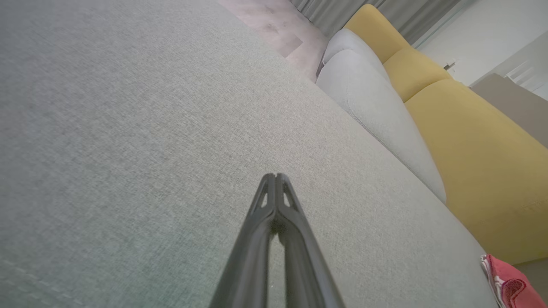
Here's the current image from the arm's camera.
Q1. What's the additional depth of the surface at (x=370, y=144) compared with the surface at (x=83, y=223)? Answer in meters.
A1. Compared with the surface at (x=83, y=223), the surface at (x=370, y=144) is farther from the lens by 0.276 metres.

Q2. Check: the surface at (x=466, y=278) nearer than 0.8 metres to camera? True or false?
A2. true

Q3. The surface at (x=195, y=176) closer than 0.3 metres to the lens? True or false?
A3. true

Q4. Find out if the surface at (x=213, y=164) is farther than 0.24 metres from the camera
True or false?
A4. false

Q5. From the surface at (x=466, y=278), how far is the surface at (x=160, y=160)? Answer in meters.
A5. The Euclidean distance from the surface at (x=466, y=278) to the surface at (x=160, y=160) measures 0.466 metres.

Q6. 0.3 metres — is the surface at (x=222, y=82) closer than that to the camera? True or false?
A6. true

